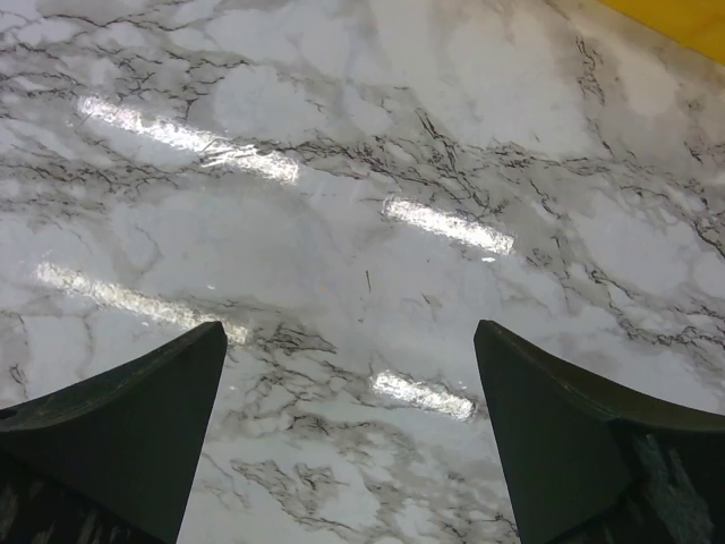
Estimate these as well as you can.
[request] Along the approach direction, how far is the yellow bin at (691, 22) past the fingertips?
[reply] 17.6 cm
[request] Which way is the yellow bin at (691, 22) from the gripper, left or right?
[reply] Right
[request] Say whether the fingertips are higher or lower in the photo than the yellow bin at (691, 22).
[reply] Lower
